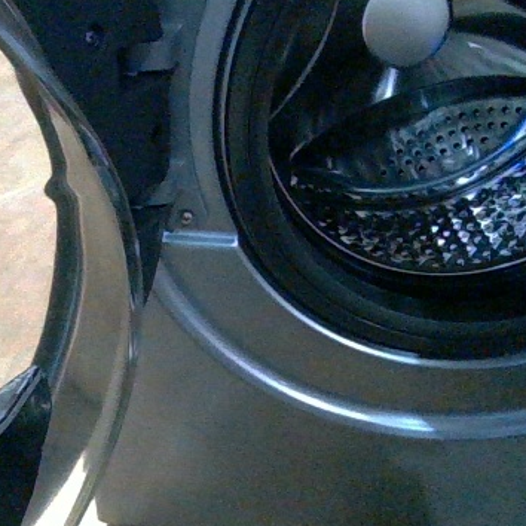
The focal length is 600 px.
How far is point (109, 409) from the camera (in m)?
0.256
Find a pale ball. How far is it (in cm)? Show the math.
Location: (407, 18)
Opposite edges: (361, 22), (449, 22)
Apparent size = 449 - 361 = 88 px
Real size ≈ 10.9 cm
Distance from the camera = focal length * real size / apparent size = 600 * 10.9 / 88 = 74.3 cm
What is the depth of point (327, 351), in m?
0.479
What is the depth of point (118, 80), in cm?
30.1
